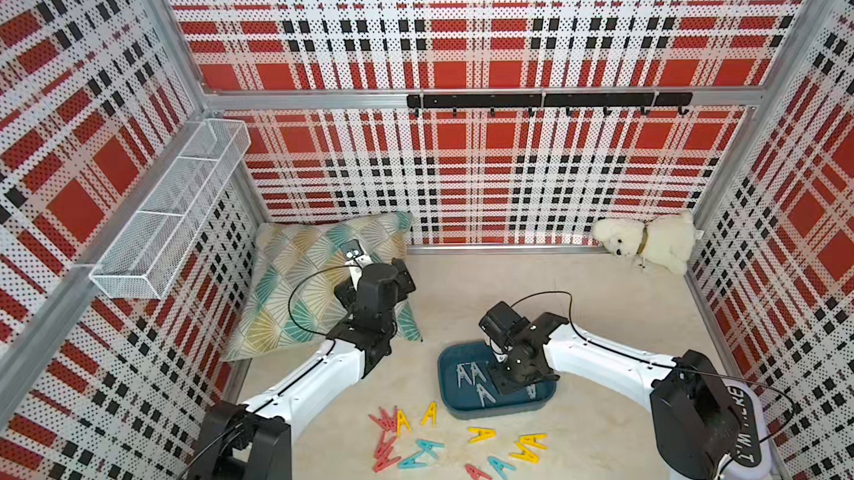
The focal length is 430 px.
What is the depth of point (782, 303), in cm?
90.3
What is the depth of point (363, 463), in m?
0.858
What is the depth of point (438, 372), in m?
0.925
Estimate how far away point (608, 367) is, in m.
0.559
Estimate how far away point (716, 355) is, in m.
1.019
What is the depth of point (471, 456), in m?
0.872
